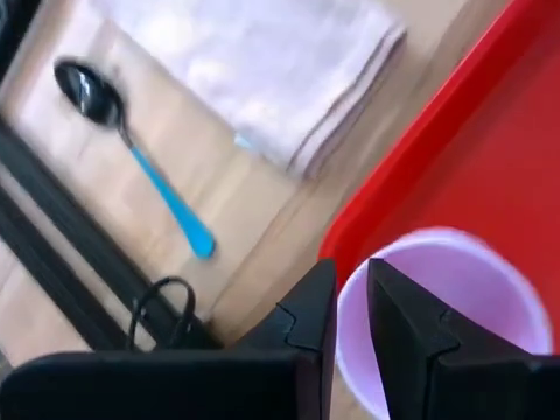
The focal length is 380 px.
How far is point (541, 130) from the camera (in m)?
0.22
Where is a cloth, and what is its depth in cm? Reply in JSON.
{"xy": [278, 60], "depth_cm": 26.9}
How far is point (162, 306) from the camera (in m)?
0.31
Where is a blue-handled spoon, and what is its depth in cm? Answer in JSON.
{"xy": [89, 89], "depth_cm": 30.5}
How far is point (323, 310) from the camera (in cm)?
7.4
